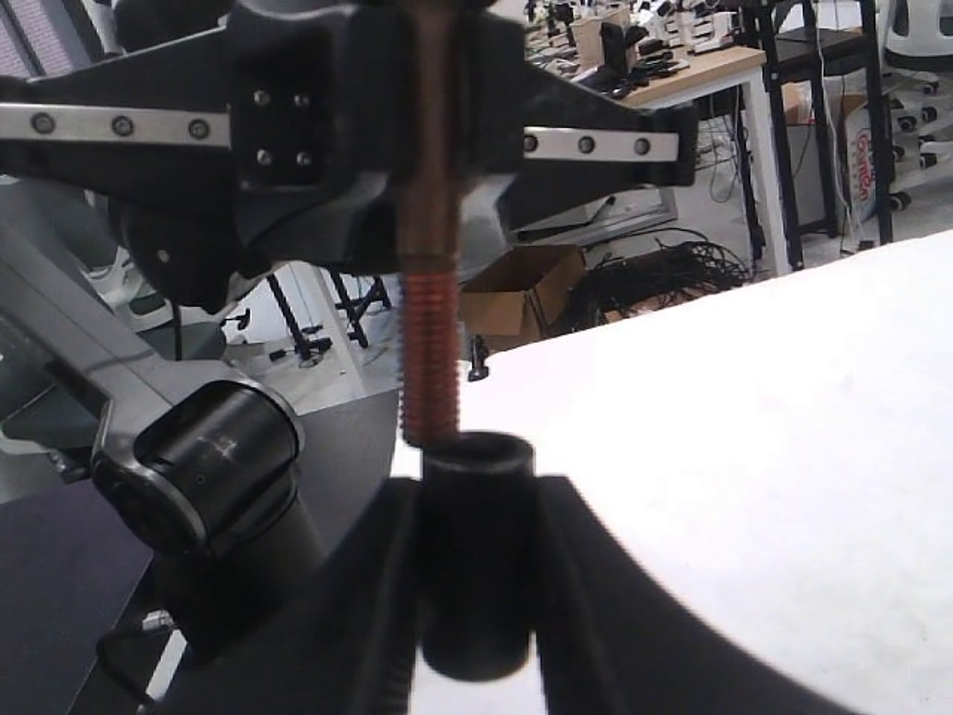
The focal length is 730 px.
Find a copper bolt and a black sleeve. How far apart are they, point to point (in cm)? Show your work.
Copper bolt: at (429, 359), depth: about 11.0 cm
Black sleeve: at (477, 559), depth: about 10.3 cm
Gap across the image: about 2.9 cm
Depth gap = 11.0 - 10.3 = 0.7 cm
Straight-line distance = sqrt(gap across the image^2 + depth gap^2) = sqrt(2.9^2 + 0.7^2) = 3.0 cm
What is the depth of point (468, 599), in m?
0.104
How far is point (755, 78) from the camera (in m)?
1.663
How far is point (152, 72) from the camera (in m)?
0.154
